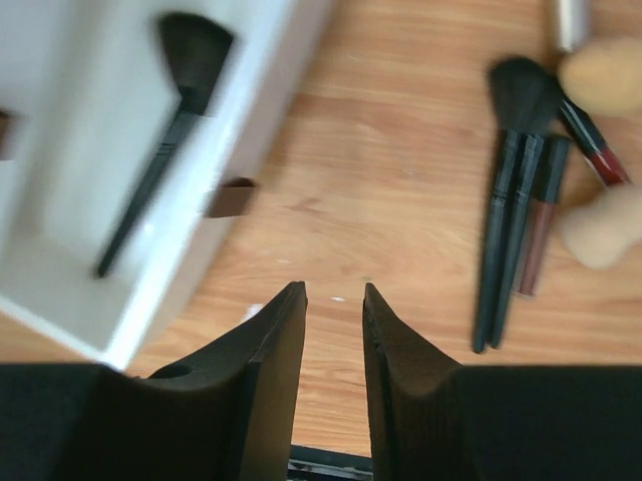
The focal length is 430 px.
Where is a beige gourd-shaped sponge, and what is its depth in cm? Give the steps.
Position in the image: (616, 222)
Opposite edges: (597, 197), (631, 247)
Span in pixels = sqrt((631 - 597)**2 + (247 - 197)**2) = 60 px
Actual span ~ 3.3 cm
Distance from the camera = focal length * actual span / span in pixels = 430 * 3.3 / 60 = 23.6 cm
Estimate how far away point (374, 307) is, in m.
0.118
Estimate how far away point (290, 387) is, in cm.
11.3
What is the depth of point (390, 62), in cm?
25.6
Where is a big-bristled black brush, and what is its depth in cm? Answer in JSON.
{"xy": [522, 84], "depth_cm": 23.4}
